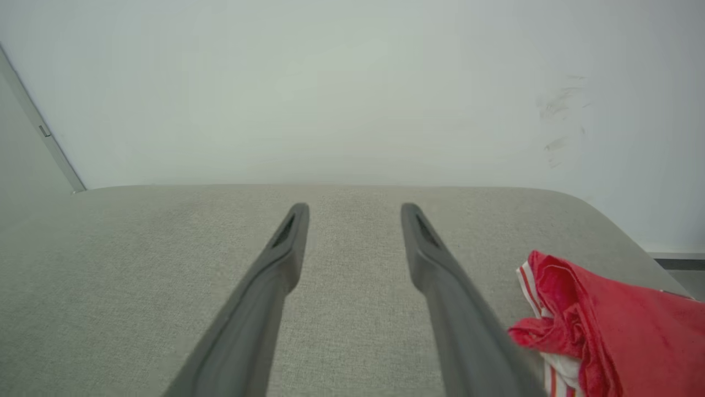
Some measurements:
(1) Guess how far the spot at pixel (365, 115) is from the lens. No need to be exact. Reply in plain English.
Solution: Close to 63 cm.
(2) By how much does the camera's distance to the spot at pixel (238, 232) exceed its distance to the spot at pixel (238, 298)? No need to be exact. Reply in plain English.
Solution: by 33 cm
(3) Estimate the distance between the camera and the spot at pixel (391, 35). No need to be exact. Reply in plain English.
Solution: Approximately 55 cm.
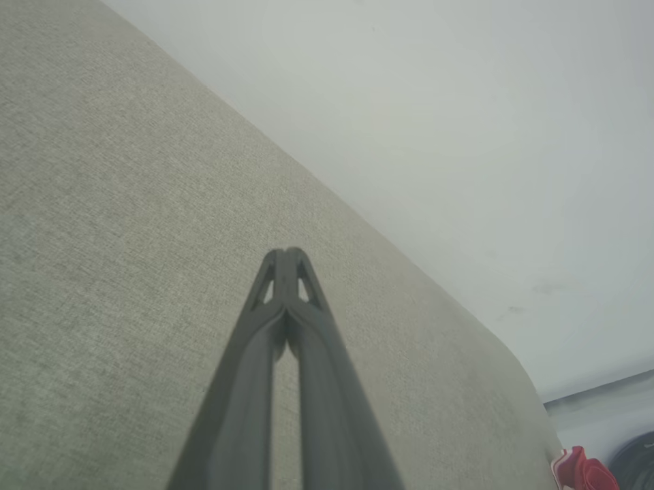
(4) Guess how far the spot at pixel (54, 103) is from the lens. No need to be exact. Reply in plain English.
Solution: Close to 21 cm.
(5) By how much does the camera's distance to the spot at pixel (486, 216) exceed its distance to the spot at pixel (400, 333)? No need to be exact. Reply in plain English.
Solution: by 36 cm
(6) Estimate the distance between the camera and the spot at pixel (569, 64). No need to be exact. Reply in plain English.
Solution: Approximately 54 cm.
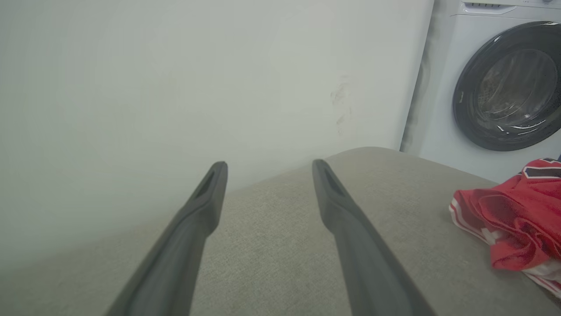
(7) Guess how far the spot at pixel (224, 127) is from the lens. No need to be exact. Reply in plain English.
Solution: Close to 51 cm.
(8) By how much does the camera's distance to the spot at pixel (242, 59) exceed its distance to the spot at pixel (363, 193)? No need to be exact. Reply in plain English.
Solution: by 14 cm
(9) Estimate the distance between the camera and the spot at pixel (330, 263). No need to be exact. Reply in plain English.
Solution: Approximately 22 cm.
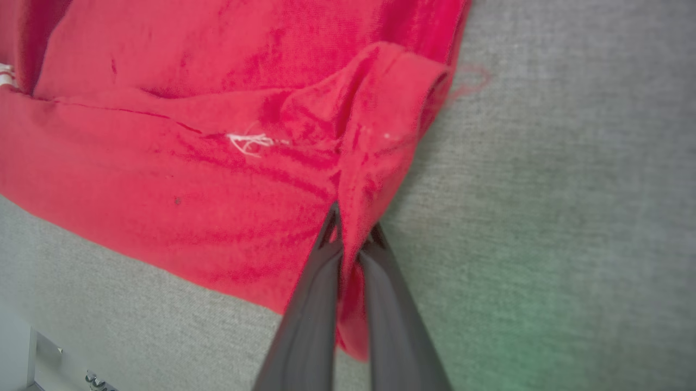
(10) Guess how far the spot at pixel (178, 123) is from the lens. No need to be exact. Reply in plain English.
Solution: Close to 12 cm.
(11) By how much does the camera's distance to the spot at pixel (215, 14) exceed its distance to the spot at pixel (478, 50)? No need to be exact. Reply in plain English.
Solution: by 4 cm
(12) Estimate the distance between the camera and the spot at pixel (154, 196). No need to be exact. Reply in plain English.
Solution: Approximately 13 cm.
